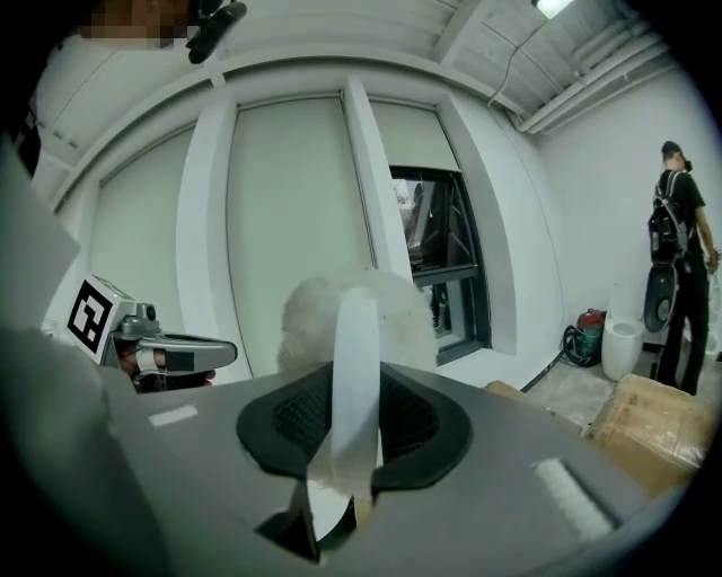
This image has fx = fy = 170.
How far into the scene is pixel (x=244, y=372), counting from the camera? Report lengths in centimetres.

approx. 75.5 centimetres

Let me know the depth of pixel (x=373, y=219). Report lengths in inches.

approx. 33.2 inches

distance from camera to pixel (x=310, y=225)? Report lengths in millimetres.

approx. 881 millimetres

